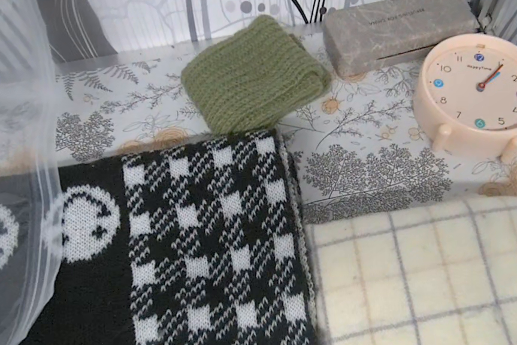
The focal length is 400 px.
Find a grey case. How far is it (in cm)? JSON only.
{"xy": [396, 28], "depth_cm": 43.7}
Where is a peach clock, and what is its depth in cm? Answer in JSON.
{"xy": [481, 103], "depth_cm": 40.0}
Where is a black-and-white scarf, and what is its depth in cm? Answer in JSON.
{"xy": [200, 287], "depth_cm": 31.7}
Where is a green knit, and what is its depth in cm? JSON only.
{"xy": [257, 74], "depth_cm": 39.9}
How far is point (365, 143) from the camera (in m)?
0.418
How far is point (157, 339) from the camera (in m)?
0.297
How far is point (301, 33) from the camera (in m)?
0.505
